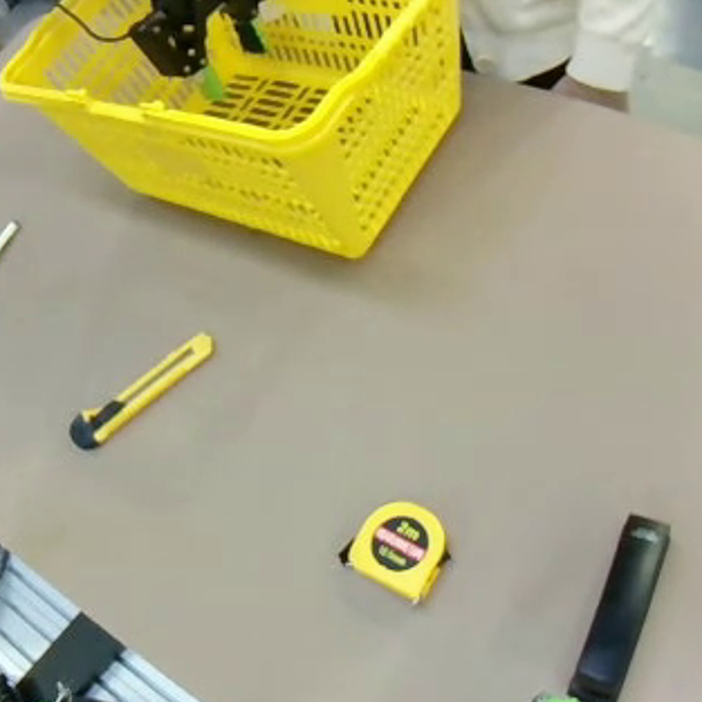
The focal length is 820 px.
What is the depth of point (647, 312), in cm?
56.1
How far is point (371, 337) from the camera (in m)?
0.629
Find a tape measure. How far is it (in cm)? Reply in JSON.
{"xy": [400, 546], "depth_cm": 53.5}
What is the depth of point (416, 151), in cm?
62.9
